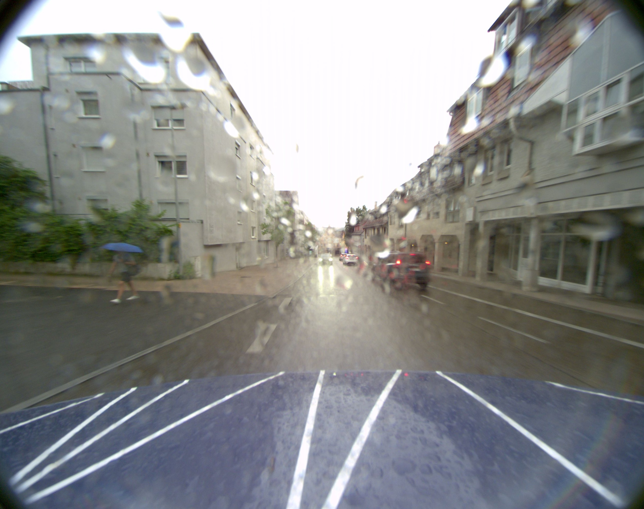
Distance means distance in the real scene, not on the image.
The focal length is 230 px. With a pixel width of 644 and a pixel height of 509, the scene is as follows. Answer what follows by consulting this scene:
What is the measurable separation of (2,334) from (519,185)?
1598 cm

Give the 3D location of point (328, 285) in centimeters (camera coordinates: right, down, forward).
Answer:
(27, 145, 1163)

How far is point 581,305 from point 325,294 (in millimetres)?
8517

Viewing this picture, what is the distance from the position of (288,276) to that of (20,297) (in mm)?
11401

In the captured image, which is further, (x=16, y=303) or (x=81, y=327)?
(x=16, y=303)

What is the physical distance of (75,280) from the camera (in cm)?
1001

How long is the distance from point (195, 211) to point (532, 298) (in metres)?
16.9

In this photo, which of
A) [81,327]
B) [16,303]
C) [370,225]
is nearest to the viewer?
[81,327]

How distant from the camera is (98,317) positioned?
568cm

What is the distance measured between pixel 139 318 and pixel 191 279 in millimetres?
6245

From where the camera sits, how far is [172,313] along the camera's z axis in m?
6.34

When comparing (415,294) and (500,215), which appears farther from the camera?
(500,215)

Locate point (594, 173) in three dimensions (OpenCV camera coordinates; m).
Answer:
(8.28, -2.55, 6.91)

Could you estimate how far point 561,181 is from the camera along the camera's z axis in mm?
7850

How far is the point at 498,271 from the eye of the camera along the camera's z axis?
53.0 feet

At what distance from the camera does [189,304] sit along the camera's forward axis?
736cm

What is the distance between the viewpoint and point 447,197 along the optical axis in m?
17.3

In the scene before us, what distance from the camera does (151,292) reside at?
8682 millimetres

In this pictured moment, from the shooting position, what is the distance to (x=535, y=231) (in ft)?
29.8

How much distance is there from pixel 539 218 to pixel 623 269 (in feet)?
10.2

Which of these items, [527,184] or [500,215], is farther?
[500,215]

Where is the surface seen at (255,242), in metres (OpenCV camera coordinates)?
(-7.21, -1.48, 23.96)

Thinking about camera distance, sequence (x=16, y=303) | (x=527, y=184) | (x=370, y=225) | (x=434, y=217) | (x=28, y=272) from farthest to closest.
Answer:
(x=370, y=225) → (x=434, y=217) → (x=28, y=272) → (x=527, y=184) → (x=16, y=303)
